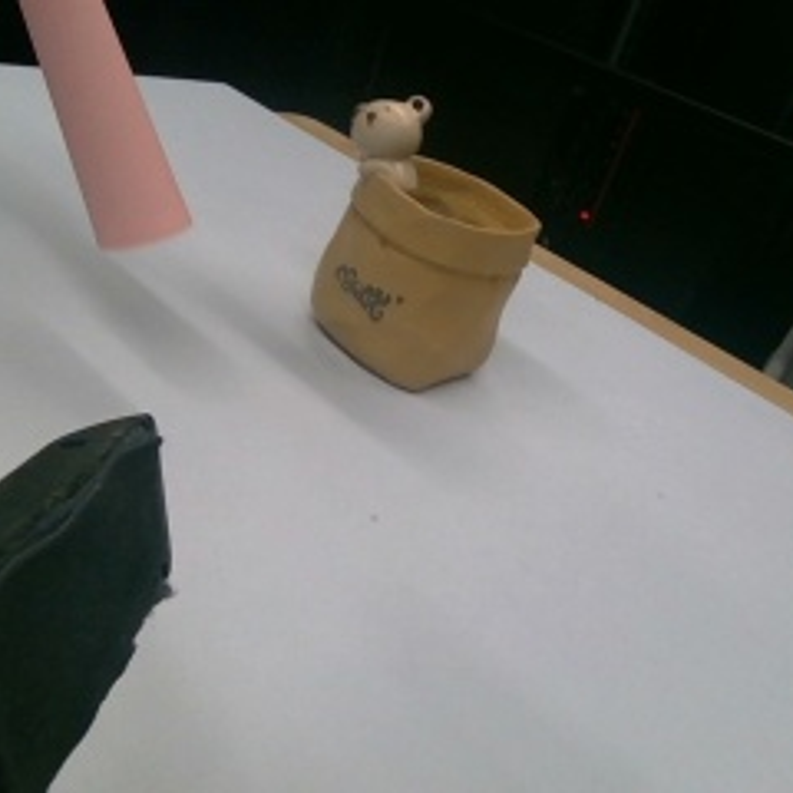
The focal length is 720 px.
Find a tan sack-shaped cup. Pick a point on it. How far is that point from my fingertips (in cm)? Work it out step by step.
Where the fingertips would meet: pixel (488, 438), depth ≈ 11.2 cm
Tan sack-shaped cup: pixel (424, 256), depth ≈ 27.3 cm
Ahead = object depth − fingertip depth = 27.3 − 11.2 = 16.1 cm
Right of the fingertips ≈ -1.1 cm
Down from the fingertips ≈ -6.0 cm
Total distance = √(ahead² + right² + down²) = √(16.1² + (-1.1)² + (-6.0)²) = 17.2 cm
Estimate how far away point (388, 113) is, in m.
0.275
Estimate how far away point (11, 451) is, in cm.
21.0
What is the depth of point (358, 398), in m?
0.291
